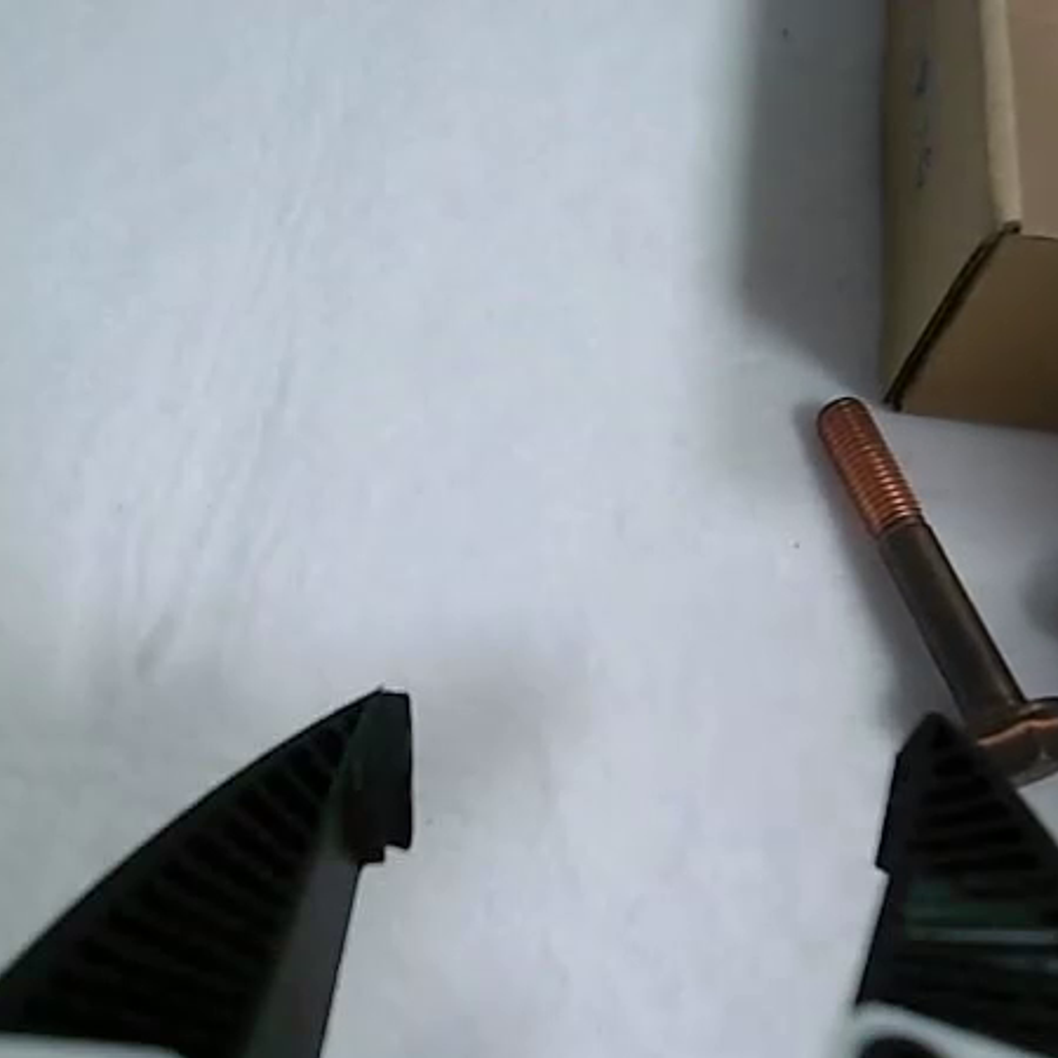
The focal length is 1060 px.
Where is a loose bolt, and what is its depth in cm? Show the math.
Pixel: (936, 591)
Edge pixels: (816, 425), (1054, 772)
Span in the image = sqrt((1054 - 816)^2 + (772 - 425)^2) = 421 px
Actual span: about 7.5 cm
Distance = focal length * actual span / span in the image = 1060 * 7.5 / 421 = 18.9 cm
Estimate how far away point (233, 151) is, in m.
0.247
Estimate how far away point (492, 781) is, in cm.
18.1
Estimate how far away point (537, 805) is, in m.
0.179
